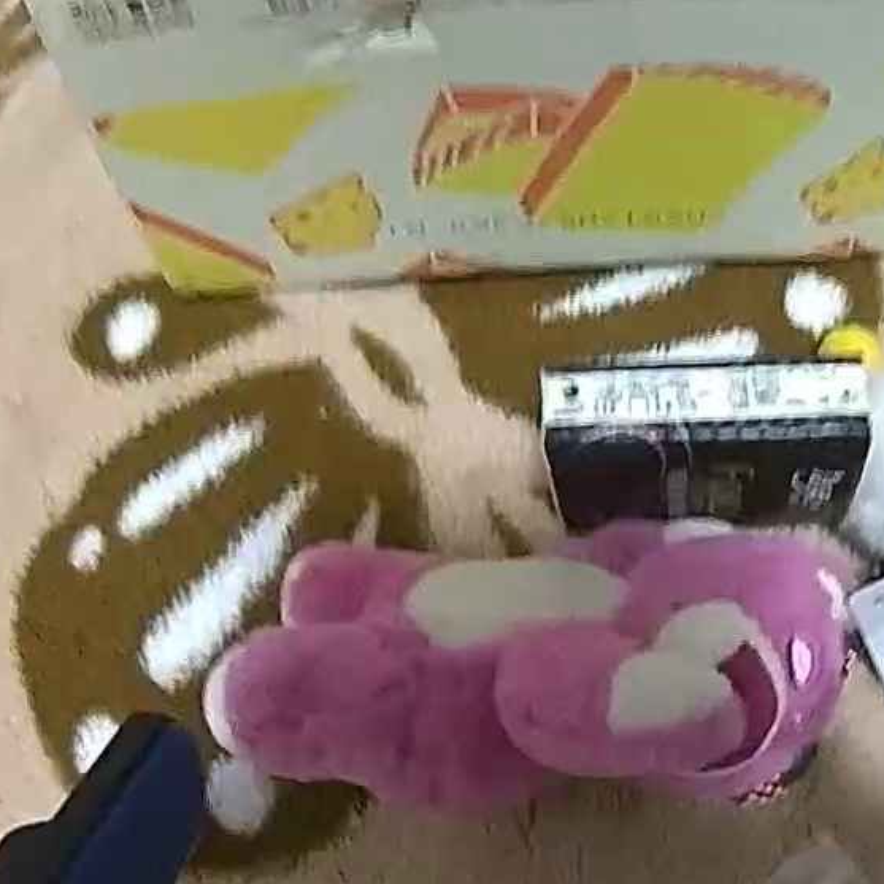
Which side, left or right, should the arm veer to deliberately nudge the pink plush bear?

right

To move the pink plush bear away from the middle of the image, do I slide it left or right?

right

